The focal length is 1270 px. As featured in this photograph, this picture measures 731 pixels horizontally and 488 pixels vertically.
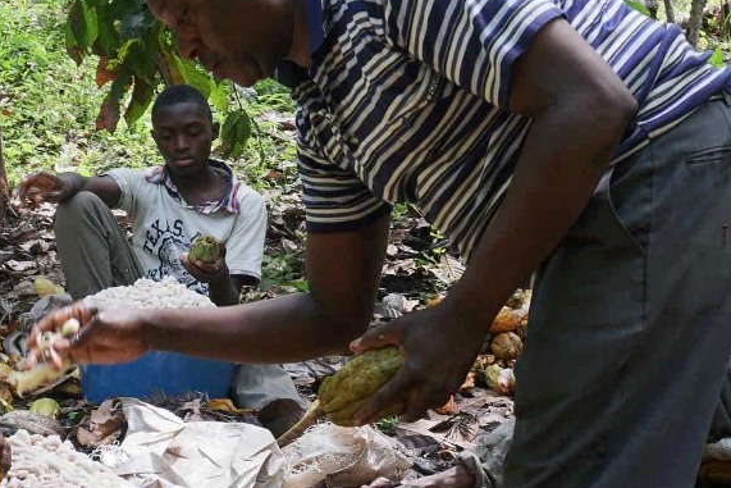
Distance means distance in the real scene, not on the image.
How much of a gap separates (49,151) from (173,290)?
3.31 meters

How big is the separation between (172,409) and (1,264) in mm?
1962

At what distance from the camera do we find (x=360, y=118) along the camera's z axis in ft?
5.90

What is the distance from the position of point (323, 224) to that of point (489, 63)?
0.60m

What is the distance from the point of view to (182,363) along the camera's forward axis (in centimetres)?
423

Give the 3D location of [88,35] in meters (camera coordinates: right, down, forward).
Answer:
(-0.98, -0.74, 4.49)

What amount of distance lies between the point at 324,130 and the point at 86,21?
2.78 meters

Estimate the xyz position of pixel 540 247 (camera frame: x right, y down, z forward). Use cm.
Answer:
(22, 1, 165)

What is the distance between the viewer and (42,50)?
8.69 m

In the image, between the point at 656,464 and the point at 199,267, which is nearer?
the point at 656,464

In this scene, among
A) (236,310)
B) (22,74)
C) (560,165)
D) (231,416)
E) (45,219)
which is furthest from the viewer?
(22,74)

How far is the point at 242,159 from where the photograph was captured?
289 inches

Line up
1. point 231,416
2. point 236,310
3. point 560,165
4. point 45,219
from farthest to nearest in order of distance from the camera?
point 45,219
point 231,416
point 236,310
point 560,165

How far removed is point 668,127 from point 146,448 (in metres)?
2.30

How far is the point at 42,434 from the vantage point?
11.7 feet

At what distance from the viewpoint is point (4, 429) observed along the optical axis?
3576 mm

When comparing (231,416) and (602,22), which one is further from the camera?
(231,416)

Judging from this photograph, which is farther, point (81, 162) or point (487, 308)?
point (81, 162)

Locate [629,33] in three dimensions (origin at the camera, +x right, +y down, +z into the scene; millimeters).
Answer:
(352, -281, 1786)

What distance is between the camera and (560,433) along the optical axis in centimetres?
173

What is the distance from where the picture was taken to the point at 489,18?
1.58m

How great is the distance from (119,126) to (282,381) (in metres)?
4.00

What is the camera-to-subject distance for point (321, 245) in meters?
2.13
